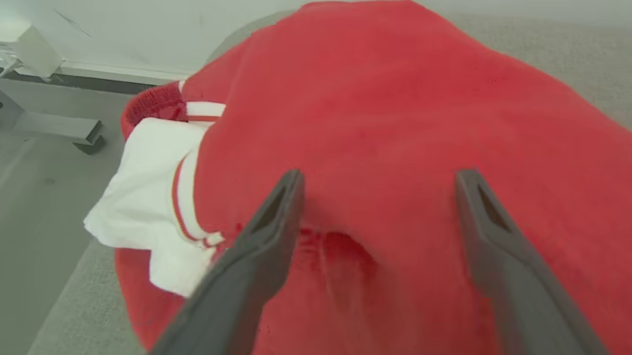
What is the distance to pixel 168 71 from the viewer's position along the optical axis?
672mm

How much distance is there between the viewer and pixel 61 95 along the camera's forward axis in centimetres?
83.7

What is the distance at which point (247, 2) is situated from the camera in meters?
0.493

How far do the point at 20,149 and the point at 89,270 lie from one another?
0.716 meters

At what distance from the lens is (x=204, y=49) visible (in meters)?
0.596

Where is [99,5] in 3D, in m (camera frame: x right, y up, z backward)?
(-0.325, 0.260, -0.593)

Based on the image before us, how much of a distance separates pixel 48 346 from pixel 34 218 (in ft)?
1.985

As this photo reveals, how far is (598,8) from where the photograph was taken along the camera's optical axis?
13.20 inches

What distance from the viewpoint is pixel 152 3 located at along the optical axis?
554 millimetres

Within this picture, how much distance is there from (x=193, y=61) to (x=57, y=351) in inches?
19.48

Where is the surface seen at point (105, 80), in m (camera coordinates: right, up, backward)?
(-0.396, 0.187, -0.763)

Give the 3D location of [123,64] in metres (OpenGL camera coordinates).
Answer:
(-0.336, 0.200, -0.699)

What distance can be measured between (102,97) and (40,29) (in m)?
0.161

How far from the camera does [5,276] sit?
0.675 meters

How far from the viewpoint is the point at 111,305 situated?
9.02 inches

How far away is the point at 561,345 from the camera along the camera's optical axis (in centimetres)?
5.7
